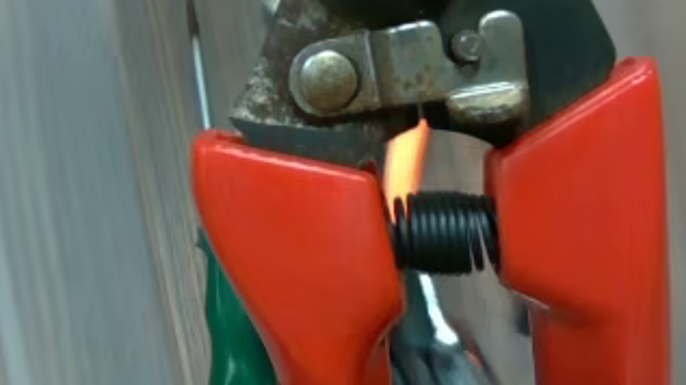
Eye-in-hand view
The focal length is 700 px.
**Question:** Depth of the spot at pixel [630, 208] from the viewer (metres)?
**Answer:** 0.071m.

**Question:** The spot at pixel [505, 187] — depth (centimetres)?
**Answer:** 7.2cm.

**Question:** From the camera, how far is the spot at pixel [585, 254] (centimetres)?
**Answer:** 7.3cm.

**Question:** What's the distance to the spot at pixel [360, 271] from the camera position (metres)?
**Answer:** 0.072m.

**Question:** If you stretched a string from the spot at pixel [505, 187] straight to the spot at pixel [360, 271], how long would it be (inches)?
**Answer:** 0.7in.

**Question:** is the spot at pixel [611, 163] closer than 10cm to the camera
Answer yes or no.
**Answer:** Yes.

